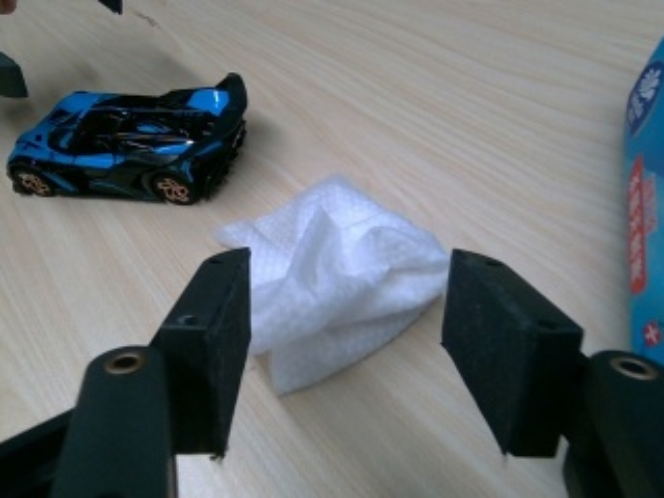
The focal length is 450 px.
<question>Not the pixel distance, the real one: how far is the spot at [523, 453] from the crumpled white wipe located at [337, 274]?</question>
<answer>approx. 8.1 cm</answer>
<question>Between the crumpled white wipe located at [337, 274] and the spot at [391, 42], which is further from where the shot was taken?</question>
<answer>the spot at [391, 42]</answer>
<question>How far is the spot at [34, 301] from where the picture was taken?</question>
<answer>approx. 20.1 cm</answer>
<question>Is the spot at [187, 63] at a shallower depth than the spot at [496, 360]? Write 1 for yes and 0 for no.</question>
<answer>0</answer>
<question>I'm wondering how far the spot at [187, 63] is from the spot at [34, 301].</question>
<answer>approx. 19.9 cm</answer>
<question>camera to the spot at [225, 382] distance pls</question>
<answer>approx. 7.7 cm</answer>
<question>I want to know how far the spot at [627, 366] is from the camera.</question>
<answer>approx. 7.0 cm</answer>
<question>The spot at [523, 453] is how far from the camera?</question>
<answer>approx. 7.8 cm</answer>
